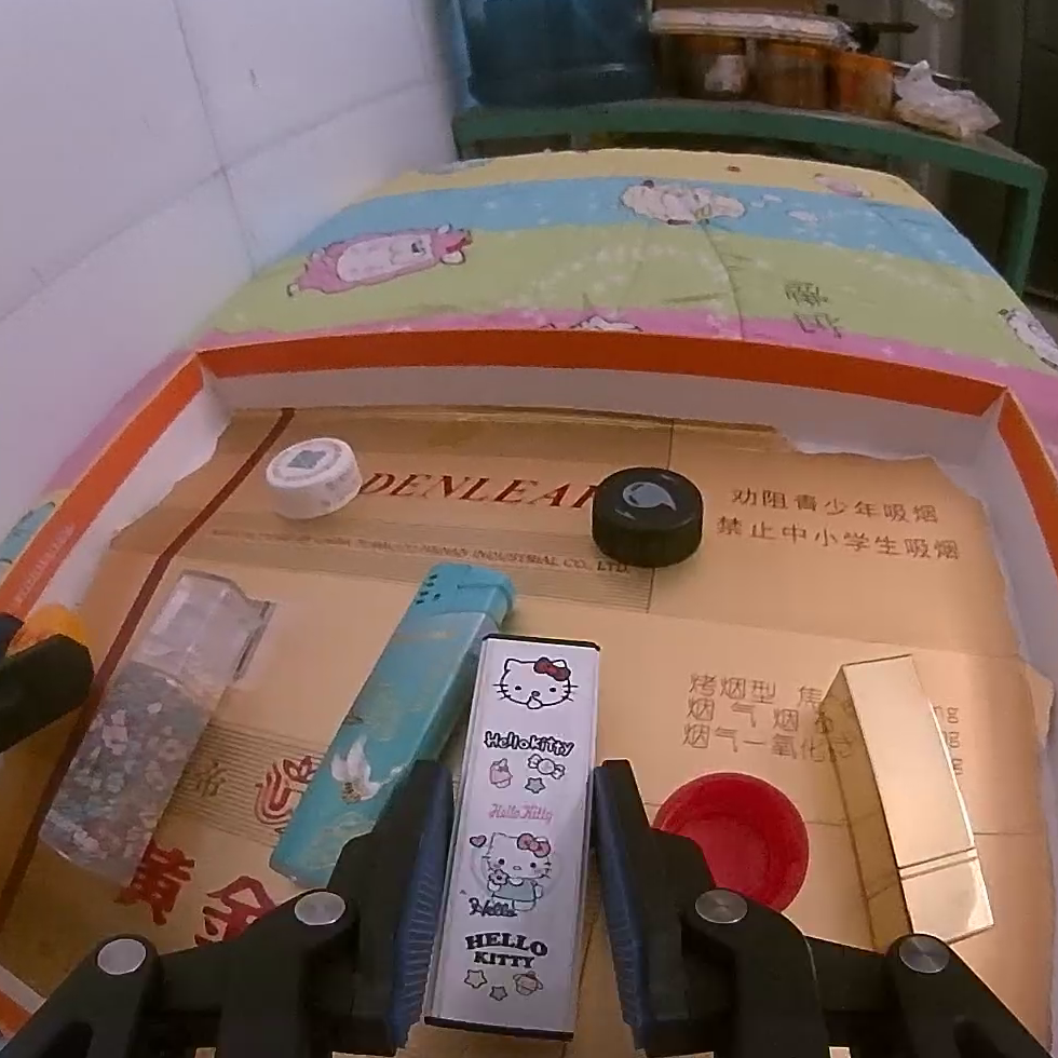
Operator: Now determine: the black cap at [643, 509] or the teal lighter, which is farther from the camera?
Robot: The black cap is more distant.
Operator: Does the width of the black cap at [643, 509] exceed 40 millimeters? Reply YES or NO.
Robot: NO
Operator: Could you tell me how far apart the Hello Kitty case at [505, 972] and the black cap at [643, 509] really are?
Robot: I get 115 millimeters.
Operator: Need depth of the Hello Kitty case from the camera.
Robot: About 99 millimeters from the camera.
